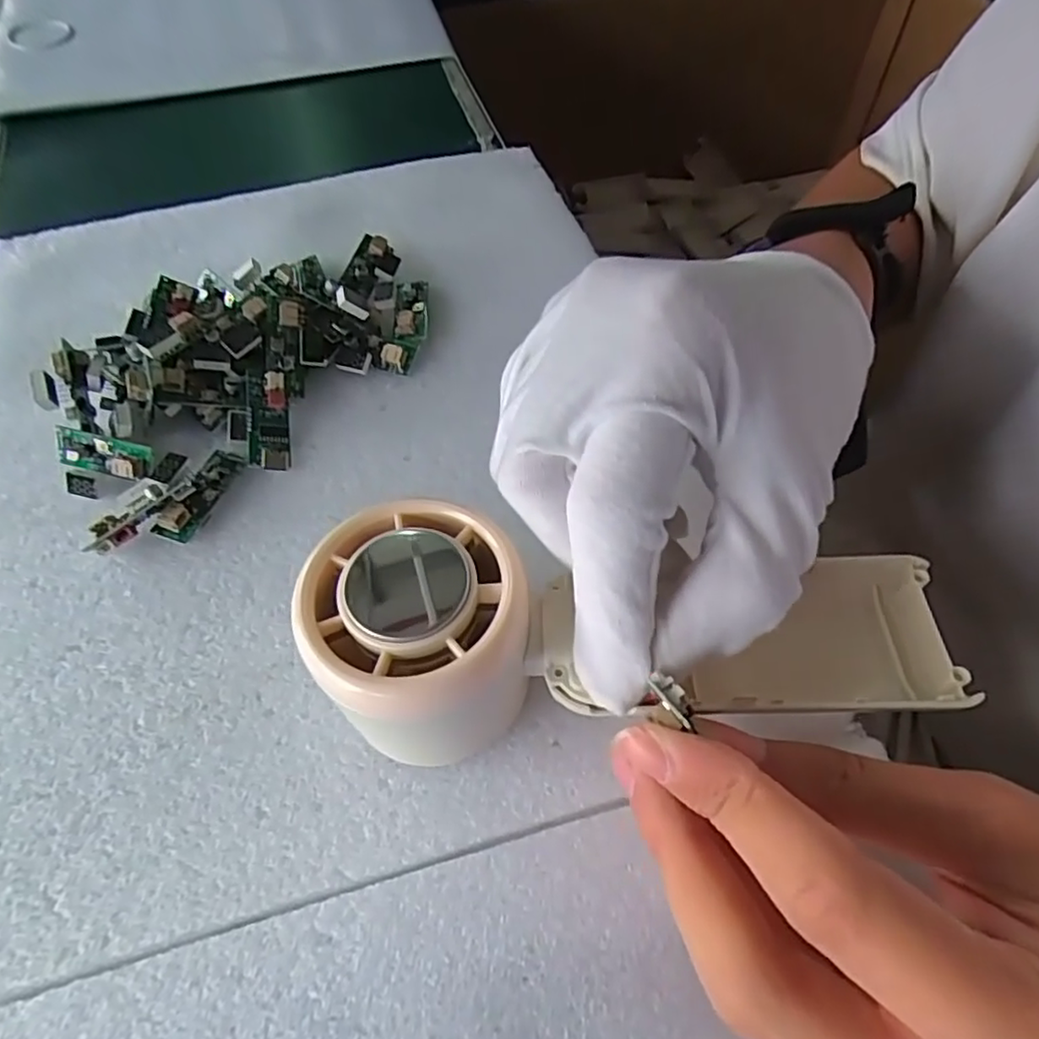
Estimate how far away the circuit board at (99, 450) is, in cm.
23.1
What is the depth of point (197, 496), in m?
0.220
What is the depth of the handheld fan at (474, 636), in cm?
17.4
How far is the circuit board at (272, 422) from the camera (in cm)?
23.8
